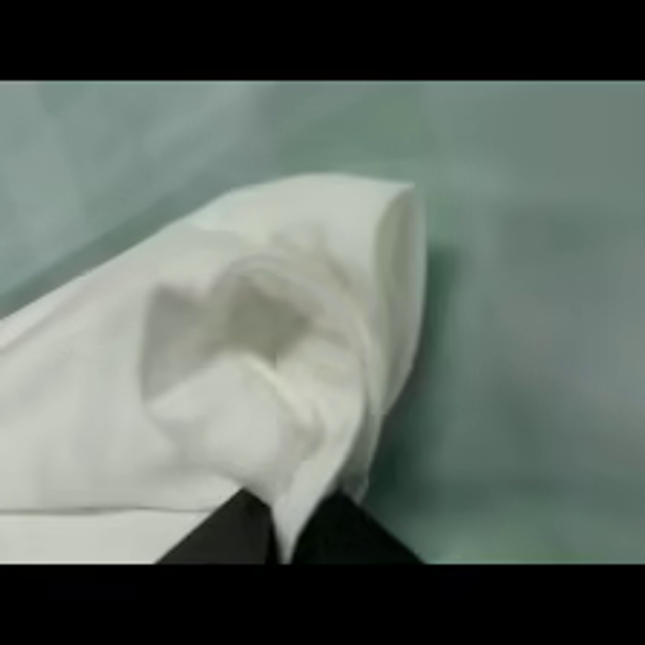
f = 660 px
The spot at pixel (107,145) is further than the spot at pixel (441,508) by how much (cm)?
4.3cm.
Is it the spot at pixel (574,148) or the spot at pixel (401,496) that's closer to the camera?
The spot at pixel (574,148).
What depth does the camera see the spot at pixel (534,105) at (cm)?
10.6cm.
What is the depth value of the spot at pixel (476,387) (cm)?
12.6cm.
